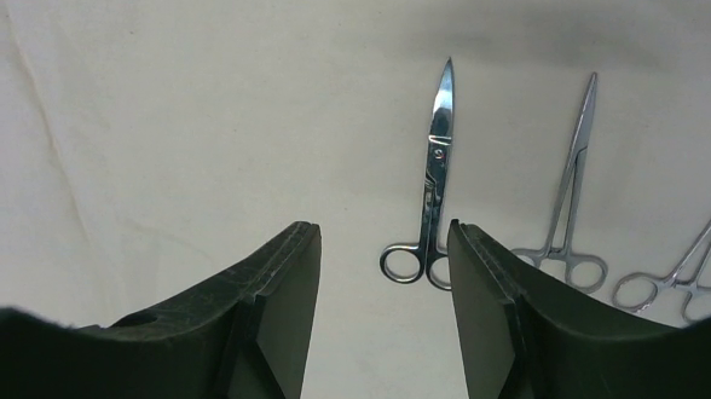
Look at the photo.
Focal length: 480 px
TCP lateral offset to the thin metal instrument near column 426, row 252 - 2.6 centimeters to the right
TCP to the thin metal instrument near column 426, row 252 along tool axis - 5.5 centimeters
gap fingertips the scissor-like instrument near column 562, row 253 - 15.1 centimeters
